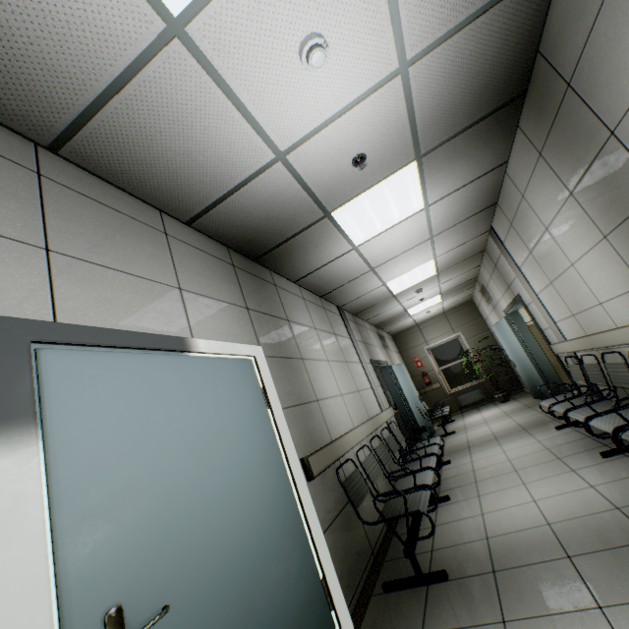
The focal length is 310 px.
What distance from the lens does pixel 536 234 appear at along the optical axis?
389 cm

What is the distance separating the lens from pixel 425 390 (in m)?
10.9

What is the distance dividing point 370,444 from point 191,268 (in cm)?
325

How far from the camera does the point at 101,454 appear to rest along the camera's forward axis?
4.26 feet

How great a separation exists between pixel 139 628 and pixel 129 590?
0.43 ft

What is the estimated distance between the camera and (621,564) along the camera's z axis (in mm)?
1899

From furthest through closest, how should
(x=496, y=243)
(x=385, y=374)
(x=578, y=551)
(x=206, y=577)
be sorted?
1. (x=385, y=374)
2. (x=496, y=243)
3. (x=578, y=551)
4. (x=206, y=577)

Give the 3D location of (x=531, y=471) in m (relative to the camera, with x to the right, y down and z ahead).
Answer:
(2.58, 1.86, 3.74)

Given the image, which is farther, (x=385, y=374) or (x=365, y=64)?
(x=385, y=374)

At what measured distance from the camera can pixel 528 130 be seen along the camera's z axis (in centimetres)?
299

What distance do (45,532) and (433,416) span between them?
813cm

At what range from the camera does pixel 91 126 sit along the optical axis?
5.70 ft

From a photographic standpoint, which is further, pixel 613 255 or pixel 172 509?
pixel 613 255

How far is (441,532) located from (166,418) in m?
3.01

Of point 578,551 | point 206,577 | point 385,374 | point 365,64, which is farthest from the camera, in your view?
point 385,374

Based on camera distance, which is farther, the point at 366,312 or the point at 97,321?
the point at 366,312

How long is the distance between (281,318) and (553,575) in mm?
2951

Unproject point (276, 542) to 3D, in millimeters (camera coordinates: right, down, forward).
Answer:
(-232, 1395, 1928)

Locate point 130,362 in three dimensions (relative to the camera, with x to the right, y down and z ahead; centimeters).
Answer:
(-94, 24, 161)

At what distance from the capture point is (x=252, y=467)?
6.68 feet

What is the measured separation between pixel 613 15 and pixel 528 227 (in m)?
2.58

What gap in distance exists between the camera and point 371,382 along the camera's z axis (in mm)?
5734

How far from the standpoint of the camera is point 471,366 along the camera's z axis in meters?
10.6
